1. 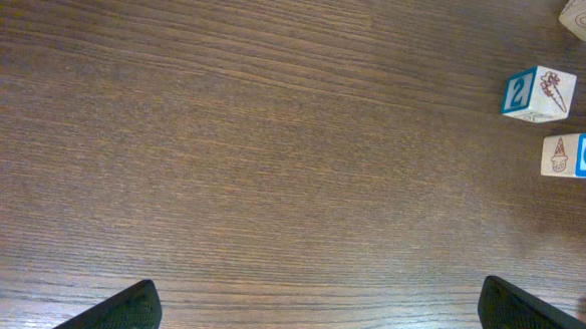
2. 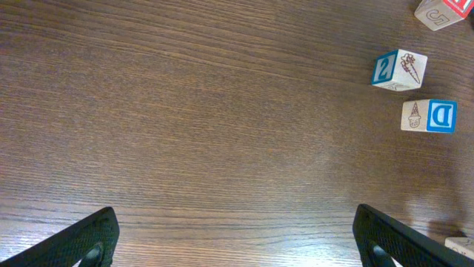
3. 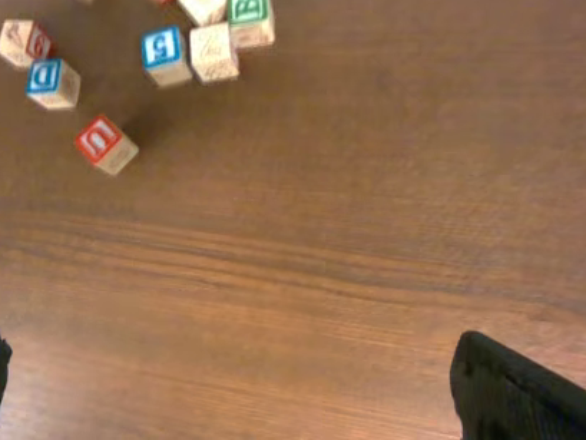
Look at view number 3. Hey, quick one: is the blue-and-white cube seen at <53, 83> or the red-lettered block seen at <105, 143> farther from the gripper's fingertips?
the blue-and-white cube
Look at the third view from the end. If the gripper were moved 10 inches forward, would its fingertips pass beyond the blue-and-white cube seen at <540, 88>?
yes
